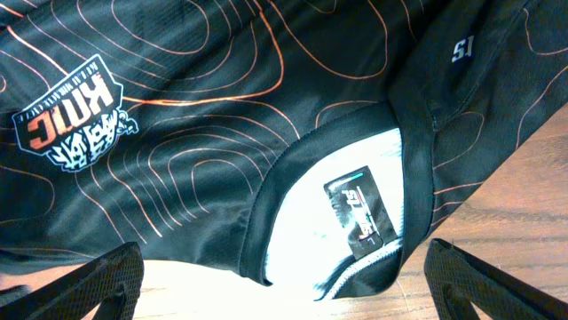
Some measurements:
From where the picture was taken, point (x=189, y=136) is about 176 mm away.
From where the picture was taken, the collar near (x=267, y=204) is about 183 mm away.
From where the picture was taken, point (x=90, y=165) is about 186 mm away.
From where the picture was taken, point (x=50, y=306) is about 60 mm away.
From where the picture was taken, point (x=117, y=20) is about 165 mm away.
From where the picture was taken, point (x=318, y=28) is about 158 mm away.
